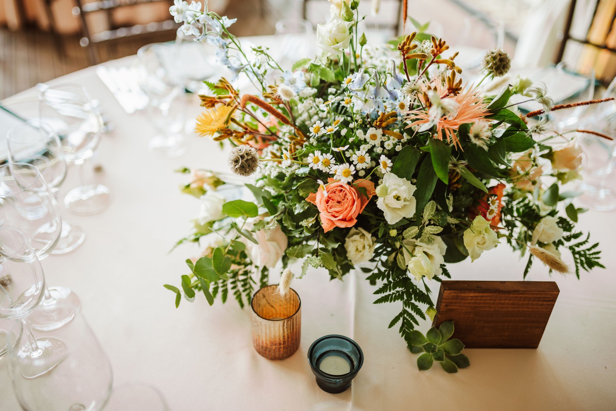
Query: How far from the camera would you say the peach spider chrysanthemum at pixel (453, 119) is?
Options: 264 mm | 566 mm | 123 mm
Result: 566 mm
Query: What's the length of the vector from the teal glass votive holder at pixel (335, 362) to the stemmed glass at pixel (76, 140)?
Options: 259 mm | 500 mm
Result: 500 mm
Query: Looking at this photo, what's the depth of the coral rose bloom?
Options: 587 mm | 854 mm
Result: 587 mm
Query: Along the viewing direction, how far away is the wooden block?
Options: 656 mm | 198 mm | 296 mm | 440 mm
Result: 656 mm
